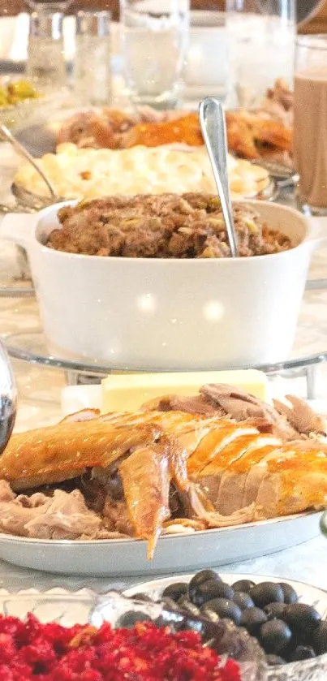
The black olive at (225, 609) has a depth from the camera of 3.4 feet.
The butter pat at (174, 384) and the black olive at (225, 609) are 1.0 feet apart.
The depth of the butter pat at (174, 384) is 4.4 feet.
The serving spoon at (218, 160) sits 4.9 feet from the camera.
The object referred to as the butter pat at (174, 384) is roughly 0.4 feet long.
